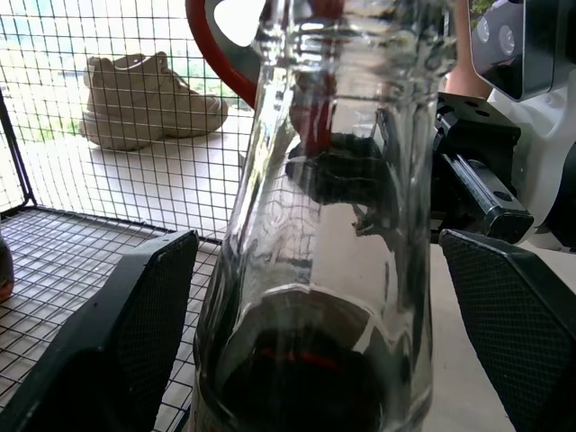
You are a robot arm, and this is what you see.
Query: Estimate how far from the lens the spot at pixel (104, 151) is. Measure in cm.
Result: ~52 centimeters
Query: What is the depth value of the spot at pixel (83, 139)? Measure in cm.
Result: ~54 centimeters
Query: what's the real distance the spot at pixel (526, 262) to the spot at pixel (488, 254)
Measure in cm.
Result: ~1 centimeter
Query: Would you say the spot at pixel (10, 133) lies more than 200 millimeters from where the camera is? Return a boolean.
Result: true
